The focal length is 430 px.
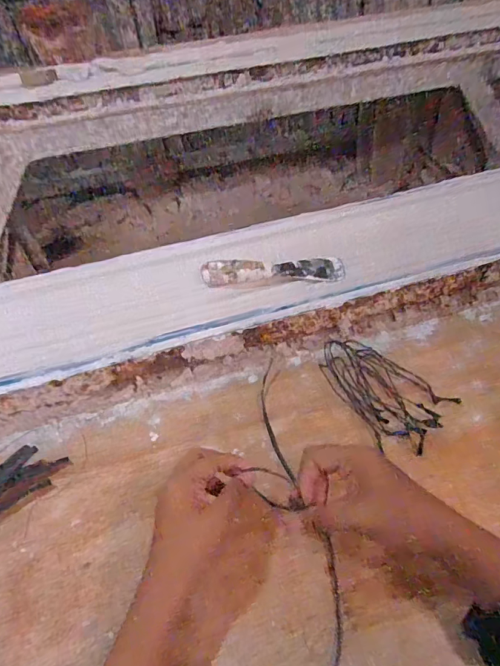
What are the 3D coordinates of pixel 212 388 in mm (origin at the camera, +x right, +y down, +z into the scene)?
(-45, 67, 511)

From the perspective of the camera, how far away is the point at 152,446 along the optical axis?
0.46 metres

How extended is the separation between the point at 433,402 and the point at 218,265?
0.983 ft

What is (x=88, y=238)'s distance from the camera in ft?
7.71

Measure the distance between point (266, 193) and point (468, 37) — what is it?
1211mm

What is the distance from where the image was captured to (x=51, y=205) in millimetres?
2232

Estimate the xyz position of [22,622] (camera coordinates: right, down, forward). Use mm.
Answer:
(-193, 247, 351)

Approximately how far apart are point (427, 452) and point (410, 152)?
2.11 m

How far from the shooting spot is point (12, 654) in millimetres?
335

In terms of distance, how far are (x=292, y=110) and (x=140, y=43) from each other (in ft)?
3.37

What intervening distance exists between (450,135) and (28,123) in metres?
1.68

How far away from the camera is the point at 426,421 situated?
0.45 meters

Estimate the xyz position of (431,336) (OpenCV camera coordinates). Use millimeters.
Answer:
(232, 5, 541)

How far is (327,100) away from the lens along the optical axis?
1337 mm

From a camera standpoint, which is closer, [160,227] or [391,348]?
[391,348]

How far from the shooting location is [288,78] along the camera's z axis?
50.42 inches

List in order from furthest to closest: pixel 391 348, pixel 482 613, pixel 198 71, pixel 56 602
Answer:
1. pixel 198 71
2. pixel 391 348
3. pixel 56 602
4. pixel 482 613

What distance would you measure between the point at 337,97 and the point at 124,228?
140.3cm

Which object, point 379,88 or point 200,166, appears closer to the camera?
point 379,88

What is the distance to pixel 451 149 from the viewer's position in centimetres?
193.2

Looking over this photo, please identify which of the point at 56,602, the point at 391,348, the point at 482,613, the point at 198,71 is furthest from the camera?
the point at 198,71

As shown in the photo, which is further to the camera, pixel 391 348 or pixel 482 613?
pixel 391 348

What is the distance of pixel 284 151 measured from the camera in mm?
2351
